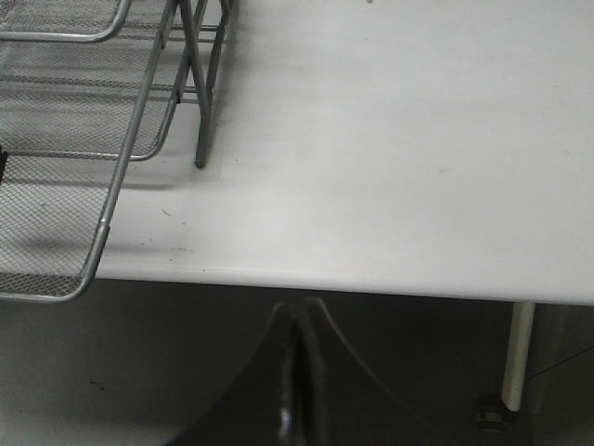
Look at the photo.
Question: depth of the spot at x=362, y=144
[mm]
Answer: 470 mm

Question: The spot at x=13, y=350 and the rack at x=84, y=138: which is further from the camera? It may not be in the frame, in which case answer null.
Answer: The spot at x=13, y=350

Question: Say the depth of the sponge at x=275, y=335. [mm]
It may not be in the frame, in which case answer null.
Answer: null

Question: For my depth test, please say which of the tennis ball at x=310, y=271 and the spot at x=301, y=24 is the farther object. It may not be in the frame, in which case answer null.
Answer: null

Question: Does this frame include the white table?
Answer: Yes

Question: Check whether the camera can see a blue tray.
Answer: No

